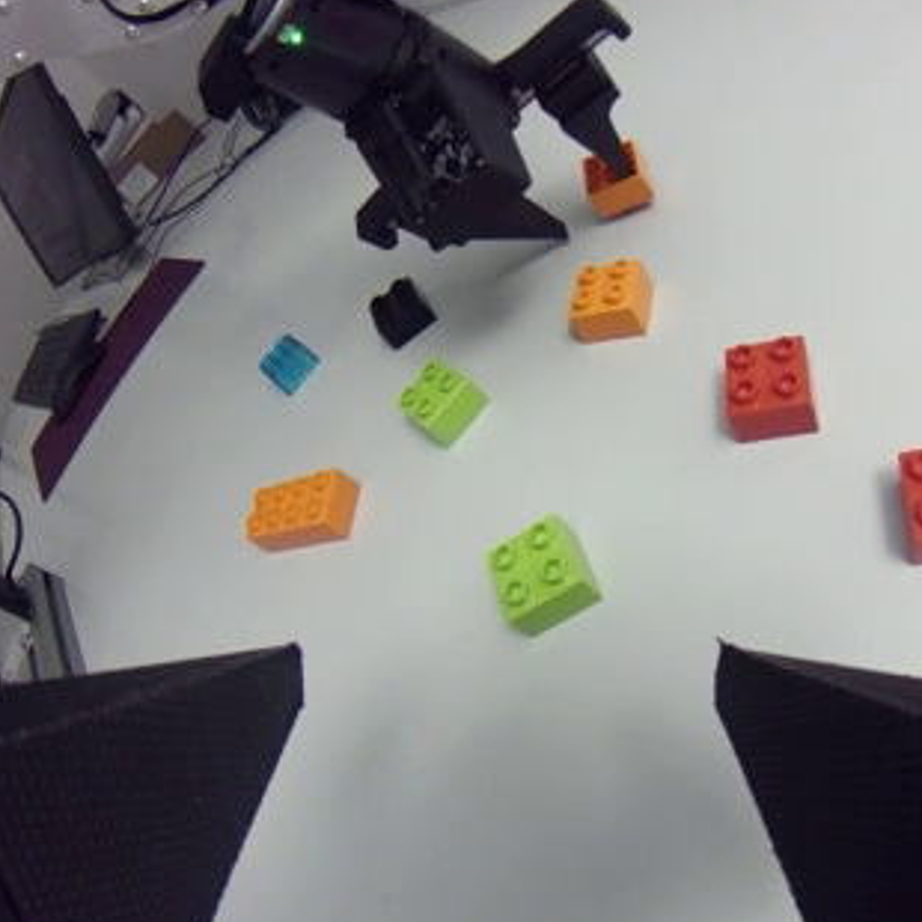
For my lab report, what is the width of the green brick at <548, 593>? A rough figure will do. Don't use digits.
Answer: Three centimetres
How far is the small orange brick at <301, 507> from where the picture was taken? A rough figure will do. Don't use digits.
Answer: Thirty-three centimetres
